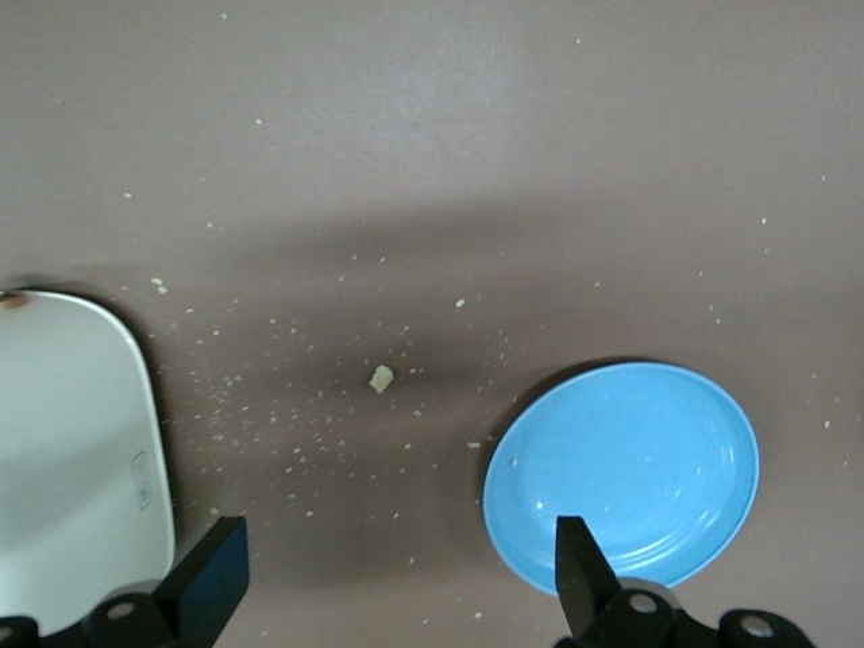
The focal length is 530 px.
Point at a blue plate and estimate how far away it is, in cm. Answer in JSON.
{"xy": [640, 448], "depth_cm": 38.4}
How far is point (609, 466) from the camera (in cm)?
38.8
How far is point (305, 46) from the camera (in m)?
0.299
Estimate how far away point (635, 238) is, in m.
0.341
